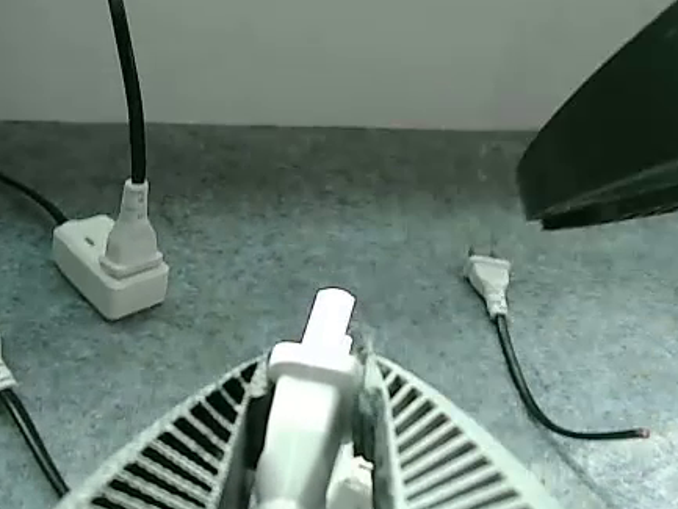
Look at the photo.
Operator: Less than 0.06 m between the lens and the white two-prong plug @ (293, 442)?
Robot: no
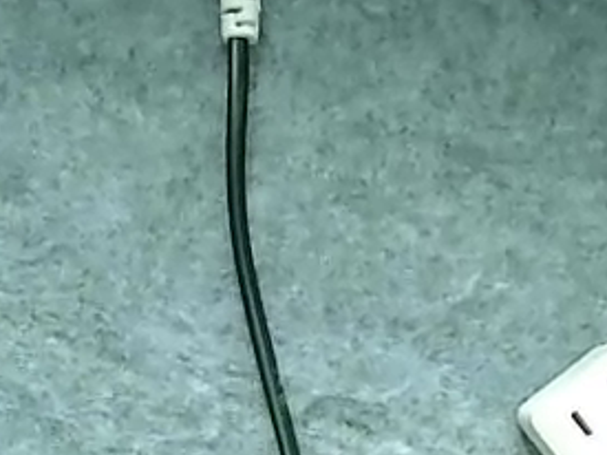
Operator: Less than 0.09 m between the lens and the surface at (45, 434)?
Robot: no
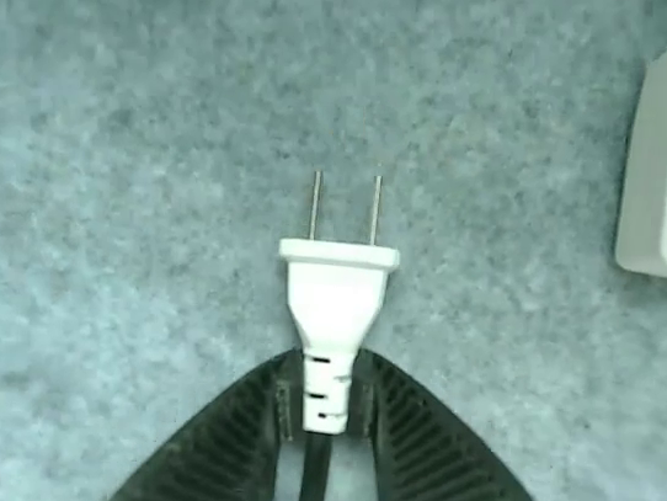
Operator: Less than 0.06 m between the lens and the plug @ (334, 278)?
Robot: no
